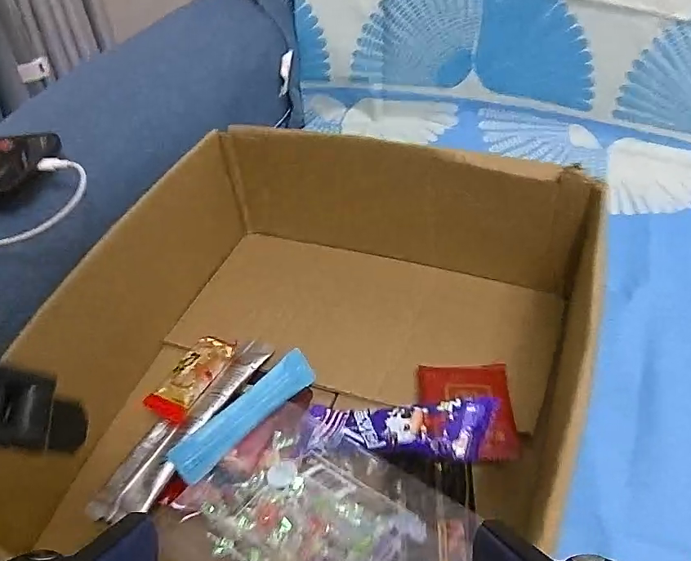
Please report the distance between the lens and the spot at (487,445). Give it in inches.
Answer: 12.6
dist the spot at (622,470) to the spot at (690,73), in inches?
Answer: 17.7
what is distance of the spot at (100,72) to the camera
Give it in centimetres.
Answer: 53.4
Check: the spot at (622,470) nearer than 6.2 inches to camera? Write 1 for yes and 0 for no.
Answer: 0
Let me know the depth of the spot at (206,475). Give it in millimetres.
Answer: 324
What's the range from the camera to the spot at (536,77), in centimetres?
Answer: 62.6
